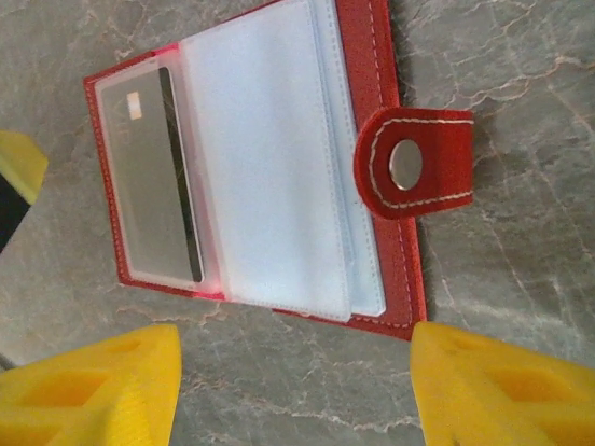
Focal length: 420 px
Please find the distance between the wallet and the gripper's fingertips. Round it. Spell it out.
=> Two inches
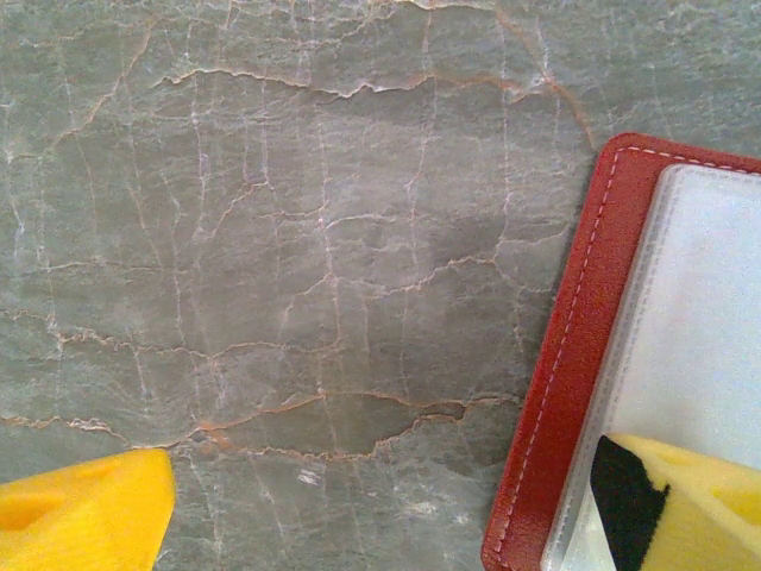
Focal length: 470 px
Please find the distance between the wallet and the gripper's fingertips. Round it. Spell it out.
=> Two inches
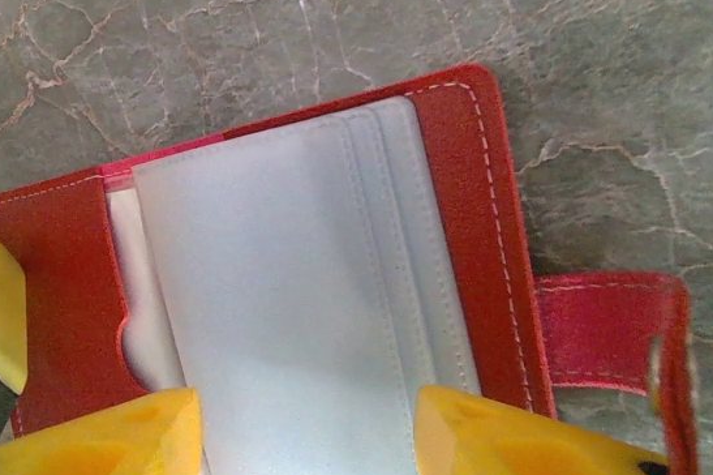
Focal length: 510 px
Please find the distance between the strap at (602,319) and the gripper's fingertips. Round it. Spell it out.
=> Two inches
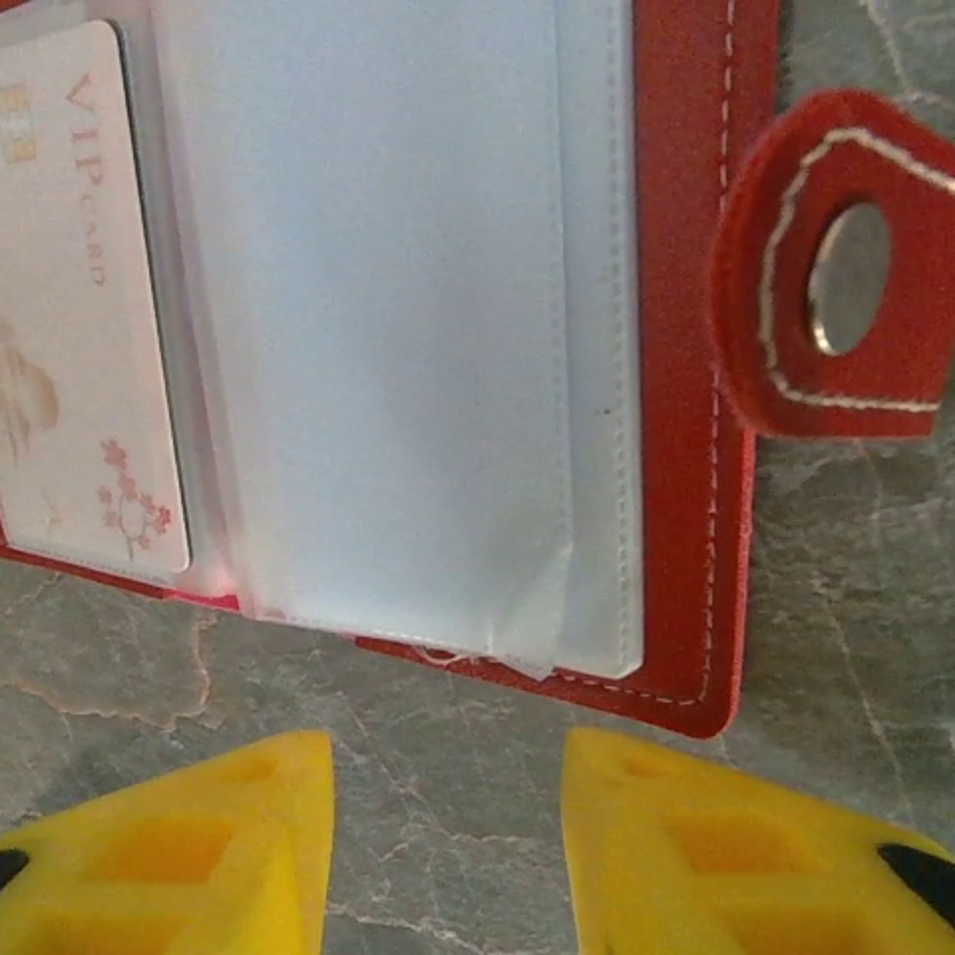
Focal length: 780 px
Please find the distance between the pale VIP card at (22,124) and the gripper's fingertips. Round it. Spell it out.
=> Five inches
